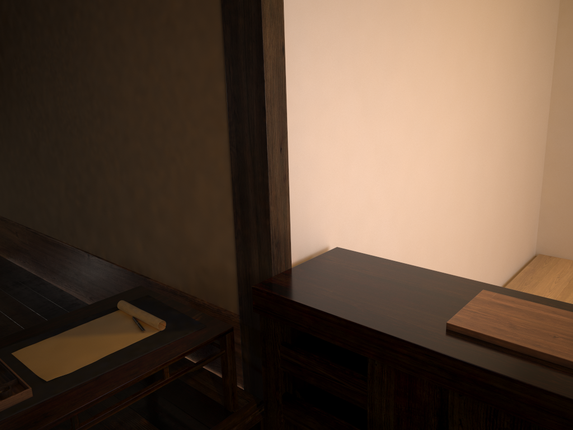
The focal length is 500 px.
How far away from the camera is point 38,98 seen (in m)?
2.71

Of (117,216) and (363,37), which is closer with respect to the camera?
(363,37)

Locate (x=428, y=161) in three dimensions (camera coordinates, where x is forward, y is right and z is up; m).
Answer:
(2.62, 0.75, 0.21)

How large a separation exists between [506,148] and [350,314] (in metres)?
2.62

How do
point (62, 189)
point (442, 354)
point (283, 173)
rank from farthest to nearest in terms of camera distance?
point (62, 189), point (283, 173), point (442, 354)

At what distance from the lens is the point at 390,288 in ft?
5.27

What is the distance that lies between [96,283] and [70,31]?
1.29 meters

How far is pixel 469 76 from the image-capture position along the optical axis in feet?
9.43

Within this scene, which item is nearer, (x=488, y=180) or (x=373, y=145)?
(x=373, y=145)

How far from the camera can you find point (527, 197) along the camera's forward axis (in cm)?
413

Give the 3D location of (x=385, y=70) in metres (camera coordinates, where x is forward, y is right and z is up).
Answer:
(2.18, 0.44, 0.57)

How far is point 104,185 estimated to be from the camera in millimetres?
2422

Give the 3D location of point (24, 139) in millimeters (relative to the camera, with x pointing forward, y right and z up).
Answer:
(2952, -1560, 366)

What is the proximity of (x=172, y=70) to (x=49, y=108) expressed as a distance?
3.68 feet

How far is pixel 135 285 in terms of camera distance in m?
2.40

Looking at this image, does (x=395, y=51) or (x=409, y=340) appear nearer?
(x=409, y=340)

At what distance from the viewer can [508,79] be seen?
3.37 metres

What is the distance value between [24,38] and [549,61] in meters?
3.82

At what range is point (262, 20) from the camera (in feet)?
5.02

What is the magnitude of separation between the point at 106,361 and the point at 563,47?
4.19 meters

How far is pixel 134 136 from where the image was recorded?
2164 millimetres

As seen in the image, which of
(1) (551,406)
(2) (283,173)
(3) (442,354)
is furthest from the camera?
(2) (283,173)

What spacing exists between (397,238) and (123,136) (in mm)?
1391
